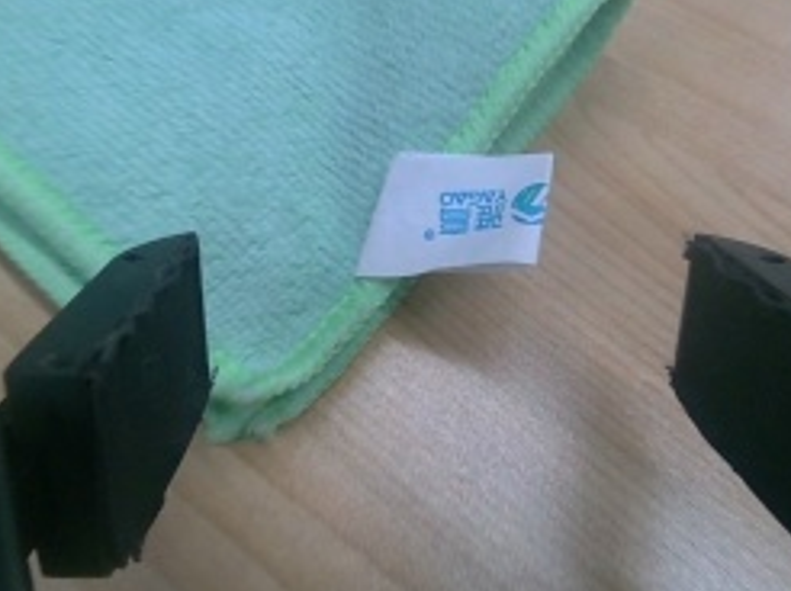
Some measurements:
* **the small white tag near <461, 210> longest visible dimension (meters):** 0.025
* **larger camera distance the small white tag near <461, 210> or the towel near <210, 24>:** towel
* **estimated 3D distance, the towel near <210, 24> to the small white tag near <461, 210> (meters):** 0.070
